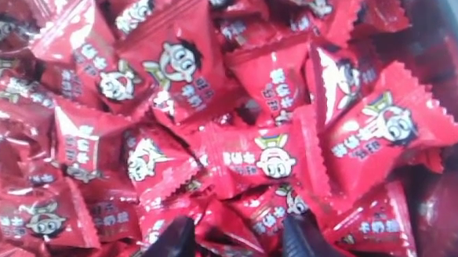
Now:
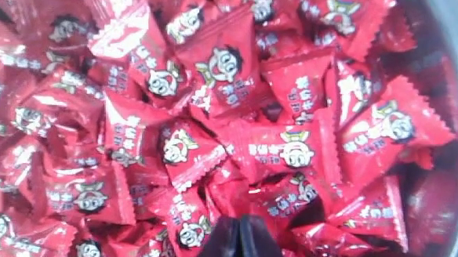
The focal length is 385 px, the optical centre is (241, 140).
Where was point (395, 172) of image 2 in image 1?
[398, 177]
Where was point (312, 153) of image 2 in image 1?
[293, 161]
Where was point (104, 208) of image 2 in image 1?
[63, 231]
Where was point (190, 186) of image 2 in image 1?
[159, 203]
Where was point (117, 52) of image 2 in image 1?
[61, 52]
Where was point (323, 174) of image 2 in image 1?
[310, 184]
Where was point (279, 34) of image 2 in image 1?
[246, 20]
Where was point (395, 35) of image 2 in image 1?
[384, 13]
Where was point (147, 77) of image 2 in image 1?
[98, 80]
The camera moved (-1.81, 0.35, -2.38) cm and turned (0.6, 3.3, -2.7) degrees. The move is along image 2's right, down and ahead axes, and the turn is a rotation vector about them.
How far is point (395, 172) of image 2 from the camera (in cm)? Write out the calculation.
Same point in image 1: (398, 177)
Lens distortion: small
Without the rotation = (398, 177) rotated by (-0.6, -3.3, 2.7) degrees = (371, 187)
Disparity in x = 371 - 395 = -24 px
Pixels from centre = 371 - 241 = 130 px
Depth = (focal length × move right - pixels from centre × move ahead) / disparity = (385 × (-1.81) - 130 × (-2.38)) / (-24) = (-696.85 - (-309.4)) / (-24) = -387.45 / (-24) = 16.1 cm
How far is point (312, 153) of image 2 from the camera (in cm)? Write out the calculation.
Same point in image 1: (293, 161)
Lens distortion: small
Without the rotation = (293, 161) rotated by (-0.6, -3.3, 2.7) degrees = (269, 167)
Disparity in x = 269 - 312 = -43 px
Pixels from centre = 269 - 241 = 28 px
Depth = (focal length × move right - pixels from centre × move ahead) / disparity = (385 × (-1.81) - 28 × (-2.38)) / (-43) = (-696.85 - (-66.64)) / (-43) = -630.21 / (-43) = 14.7 cm
